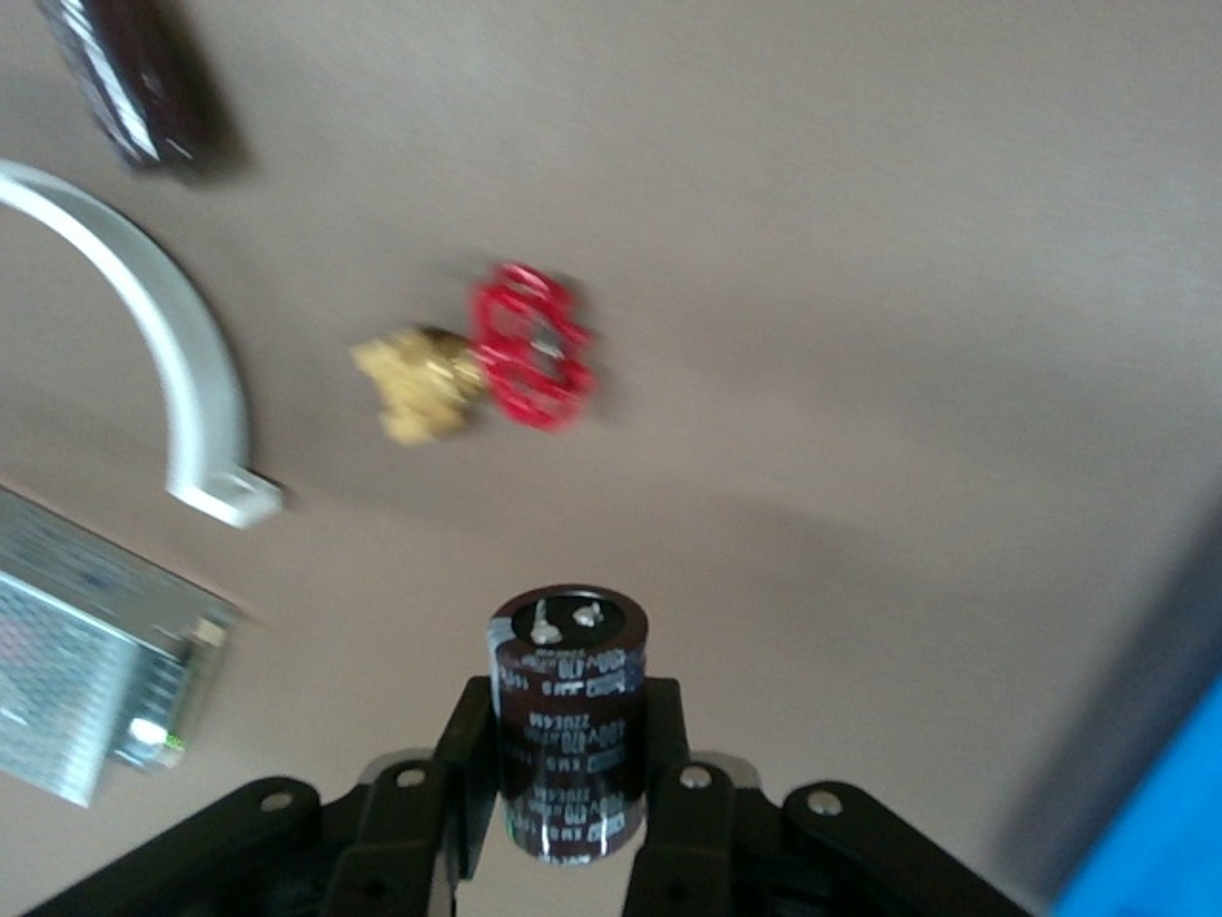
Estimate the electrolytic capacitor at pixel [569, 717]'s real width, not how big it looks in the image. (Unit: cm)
2.8 cm
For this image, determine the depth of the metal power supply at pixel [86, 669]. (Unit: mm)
285 mm
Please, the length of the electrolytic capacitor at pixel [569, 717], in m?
0.054 m
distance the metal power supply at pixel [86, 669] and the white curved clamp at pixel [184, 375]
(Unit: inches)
5.1 in
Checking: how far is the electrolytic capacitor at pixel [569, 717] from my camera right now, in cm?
13.4 cm
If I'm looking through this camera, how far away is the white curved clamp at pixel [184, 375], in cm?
25.0 cm
